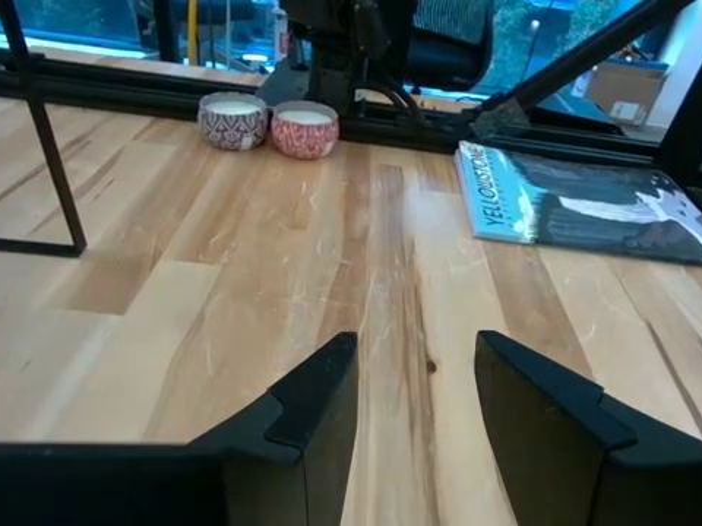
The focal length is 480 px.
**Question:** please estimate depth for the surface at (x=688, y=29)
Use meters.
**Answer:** Roughly 2.410 meters

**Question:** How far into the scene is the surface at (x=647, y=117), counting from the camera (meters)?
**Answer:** Roughly 2.658 meters

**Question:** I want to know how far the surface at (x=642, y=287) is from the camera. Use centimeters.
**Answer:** Roughly 34.2 centimeters

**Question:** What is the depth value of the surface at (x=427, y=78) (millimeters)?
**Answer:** Roughly 2055 millimeters

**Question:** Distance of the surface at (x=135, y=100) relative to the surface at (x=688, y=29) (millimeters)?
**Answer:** Roughly 2957 millimeters

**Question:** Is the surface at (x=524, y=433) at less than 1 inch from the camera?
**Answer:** No

